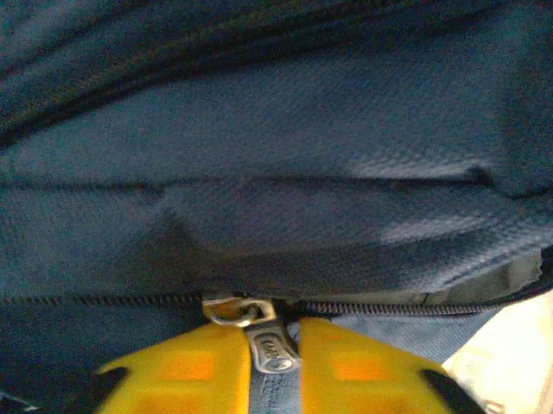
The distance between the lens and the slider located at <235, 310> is 0.090 metres.
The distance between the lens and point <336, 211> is 0.071 metres.
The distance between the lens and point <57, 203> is 0.082 metres.
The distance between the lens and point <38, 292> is 0.087 metres.
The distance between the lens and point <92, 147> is 0.076 metres.
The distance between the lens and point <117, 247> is 0.081 metres.
